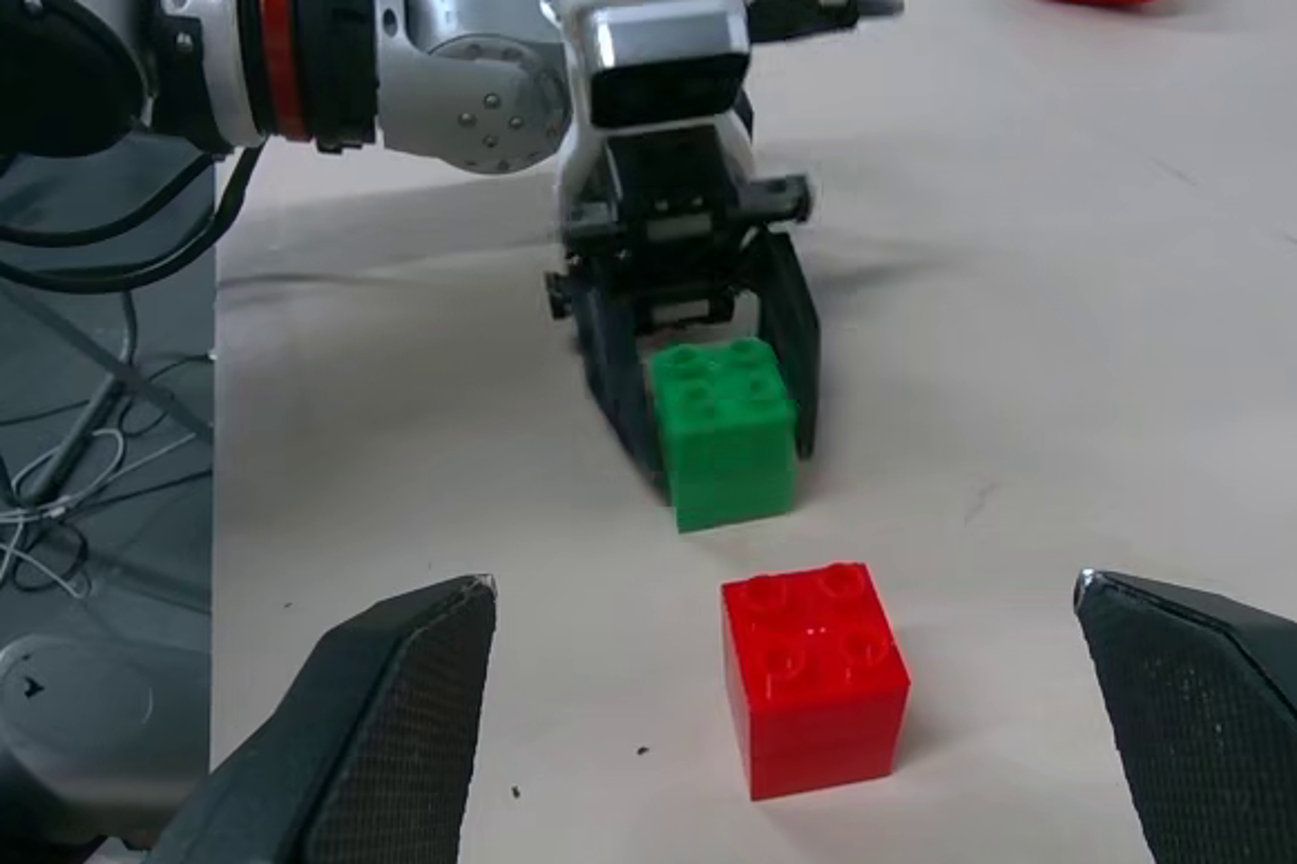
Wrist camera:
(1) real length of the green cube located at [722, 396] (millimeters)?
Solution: 47 millimeters
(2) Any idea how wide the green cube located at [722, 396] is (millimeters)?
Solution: 33 millimeters
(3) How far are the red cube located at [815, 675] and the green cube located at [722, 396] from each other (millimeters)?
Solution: 84 millimeters
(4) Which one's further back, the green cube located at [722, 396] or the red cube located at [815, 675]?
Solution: the green cube
